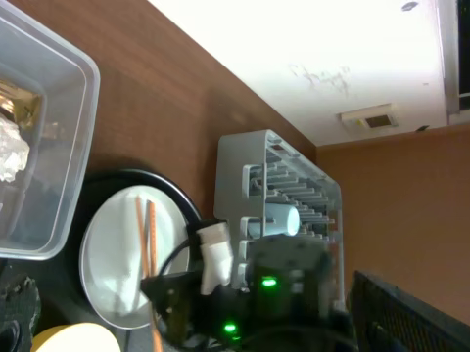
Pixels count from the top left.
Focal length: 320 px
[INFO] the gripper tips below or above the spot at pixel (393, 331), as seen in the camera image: above
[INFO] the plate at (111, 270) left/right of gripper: left
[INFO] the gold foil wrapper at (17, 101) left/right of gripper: left
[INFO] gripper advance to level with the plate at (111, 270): 0.245 m
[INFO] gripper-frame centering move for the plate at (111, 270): left: 0.109 m / down: 0.218 m
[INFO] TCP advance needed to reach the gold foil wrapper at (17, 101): 0.241 m
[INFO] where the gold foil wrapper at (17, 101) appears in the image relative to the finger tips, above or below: above
